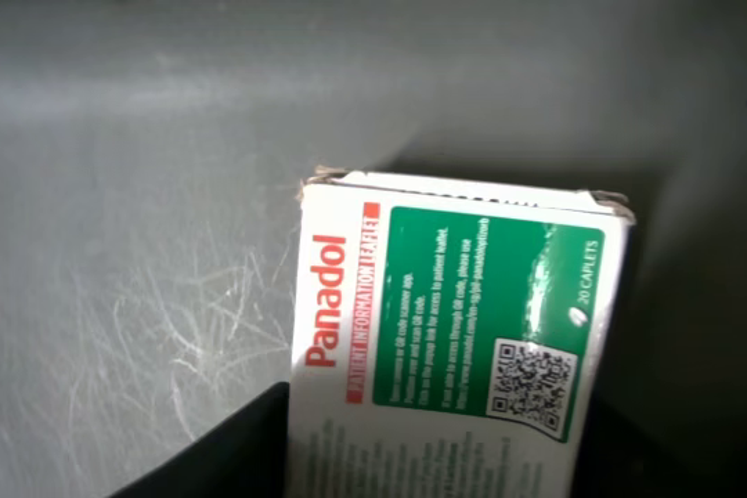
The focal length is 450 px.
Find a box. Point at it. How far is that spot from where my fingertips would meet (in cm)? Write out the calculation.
Where the fingertips would meet: pixel (420, 408), depth ≈ 9.5 cm
Box: pixel (457, 281), depth ≈ 7.2 cm
Ahead = object depth − fingertip depth = 7.2 − 9.5 = -2.3 cm
Right of the fingertips ≈ 0.6 cm
Down from the fingertips ≈ -2.9 cm
Distance = √(ahead² + right² + down²) = √((-2.3)² + 0.6² + (-2.9)²) = 3.7 cm
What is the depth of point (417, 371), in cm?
7.4
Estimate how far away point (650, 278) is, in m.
0.089
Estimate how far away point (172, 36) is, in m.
0.088
